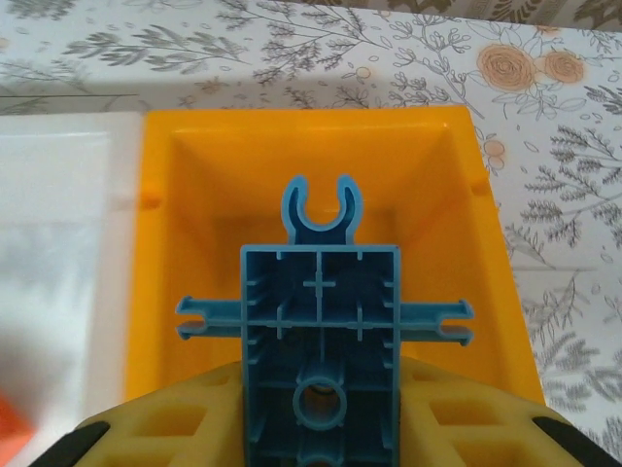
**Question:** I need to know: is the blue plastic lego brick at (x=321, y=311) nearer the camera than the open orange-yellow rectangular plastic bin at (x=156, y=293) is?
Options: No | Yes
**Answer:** Yes

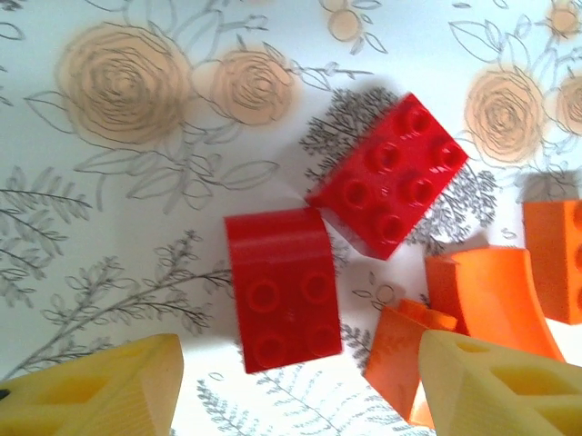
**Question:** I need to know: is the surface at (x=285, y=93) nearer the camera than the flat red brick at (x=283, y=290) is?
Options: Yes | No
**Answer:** No

